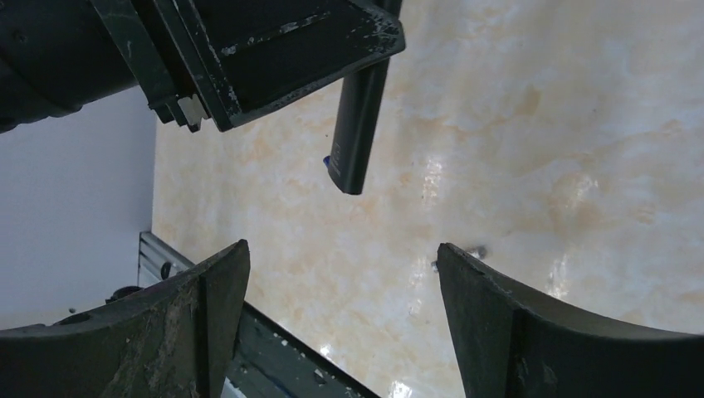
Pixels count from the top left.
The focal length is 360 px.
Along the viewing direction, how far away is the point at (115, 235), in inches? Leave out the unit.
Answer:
29
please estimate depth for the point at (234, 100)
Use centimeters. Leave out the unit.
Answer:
12
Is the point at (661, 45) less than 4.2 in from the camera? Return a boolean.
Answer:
False
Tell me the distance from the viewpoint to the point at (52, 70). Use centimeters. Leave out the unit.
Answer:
12
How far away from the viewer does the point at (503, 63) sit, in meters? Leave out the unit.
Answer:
0.26
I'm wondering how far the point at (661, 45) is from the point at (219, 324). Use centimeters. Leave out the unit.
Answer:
26
